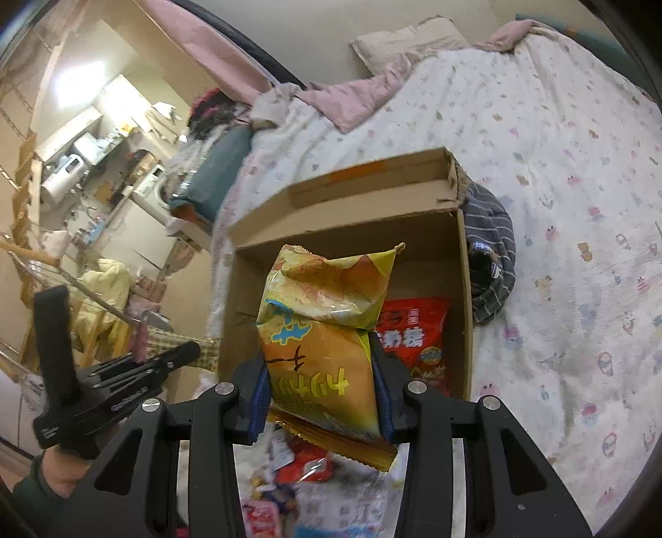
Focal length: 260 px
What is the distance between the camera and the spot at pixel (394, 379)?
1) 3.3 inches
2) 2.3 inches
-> 1
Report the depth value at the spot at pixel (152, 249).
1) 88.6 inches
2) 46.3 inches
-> 1
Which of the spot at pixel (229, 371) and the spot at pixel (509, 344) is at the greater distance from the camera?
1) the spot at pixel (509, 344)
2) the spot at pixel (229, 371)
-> 2
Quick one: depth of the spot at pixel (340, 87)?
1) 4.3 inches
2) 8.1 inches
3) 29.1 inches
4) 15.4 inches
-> 3
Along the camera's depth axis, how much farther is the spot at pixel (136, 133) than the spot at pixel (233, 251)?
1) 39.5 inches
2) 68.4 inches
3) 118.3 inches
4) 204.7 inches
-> 2
